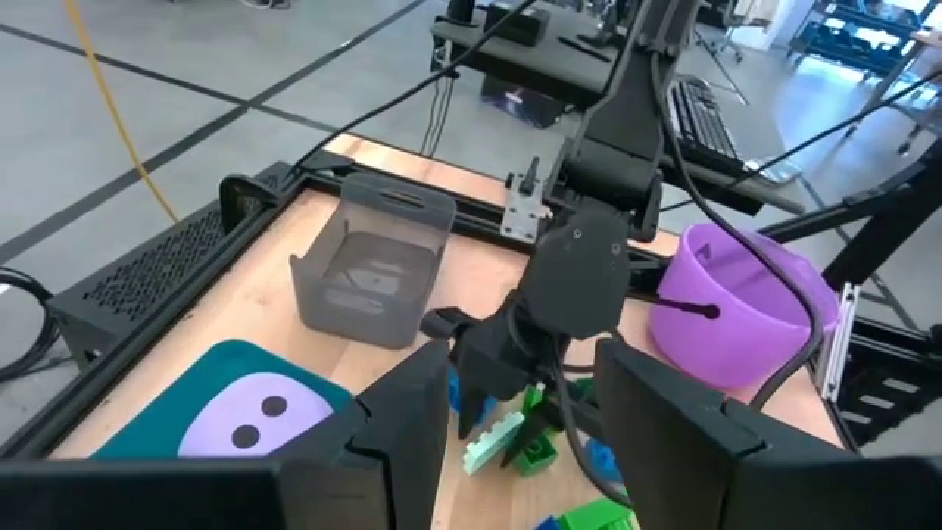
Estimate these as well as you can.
the purple die at column 267, row 407 distance along gripper axis: 7.0 in
approach-axis distance from fingertips to the green brick at column 537, row 457: 9.7 in
up/down move to align with the purple die at column 267, row 407 (tool frame): 5.7 in down
the purple die at column 267, row 407 lateral position vs fingertips: 6.1 in left
the green brick at column 537, row 457 sideways distance from gripper: 1.8 in right
